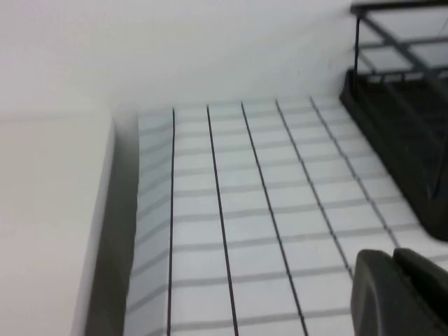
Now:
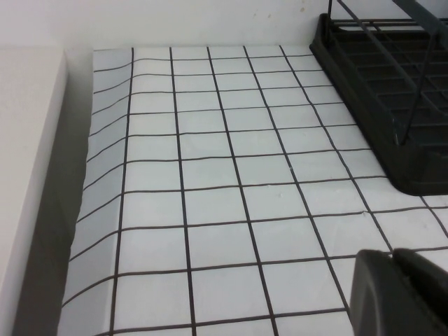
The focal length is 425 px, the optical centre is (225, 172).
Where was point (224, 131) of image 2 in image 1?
[261, 185]
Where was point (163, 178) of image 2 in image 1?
[206, 233]
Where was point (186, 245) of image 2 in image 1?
[231, 299]
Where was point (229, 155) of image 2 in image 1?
[267, 208]
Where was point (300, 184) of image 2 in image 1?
[337, 236]
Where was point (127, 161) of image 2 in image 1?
[174, 217]
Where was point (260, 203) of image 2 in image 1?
[299, 256]
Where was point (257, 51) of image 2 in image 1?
[288, 104]
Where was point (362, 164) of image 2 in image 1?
[397, 214]
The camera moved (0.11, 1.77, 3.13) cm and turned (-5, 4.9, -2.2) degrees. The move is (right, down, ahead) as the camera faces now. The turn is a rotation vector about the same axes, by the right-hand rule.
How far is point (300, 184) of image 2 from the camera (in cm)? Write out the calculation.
Match in image 1: (337, 236)
Lens distortion: small
With the camera's turn undone = (337, 236) rotated by (5, -4.9, 2.2) degrees = (296, 201)
Shift in y = 201 - 184 = 17 px
Pixels from centre = 201 - 172 = 29 px
Depth = (focal length × move down - pixels from centre × move ahead) / shift = (425 × 1.77 - 29 × 3.13) / 17 = (752.25 - 90.77) / 17 = 661.48 / 17 = 38.9 cm
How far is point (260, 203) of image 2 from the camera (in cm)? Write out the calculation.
Match in image 1: (299, 256)
Lens distortion: small
With the camera's turn undone = (299, 256) rotated by (5, -4.9, 2.2) degrees = (259, 219)
Shift in y = 219 - 203 = 16 px
Pixels from centre = 219 - 172 = 47 px
Depth = (focal length × move down - pixels from centre × move ahead) / shift = (425 × 1.77 - 47 × 3.13) / 16 = (752.25 - 147.11) / 16 = 605.14 / 16 = 37.8 cm
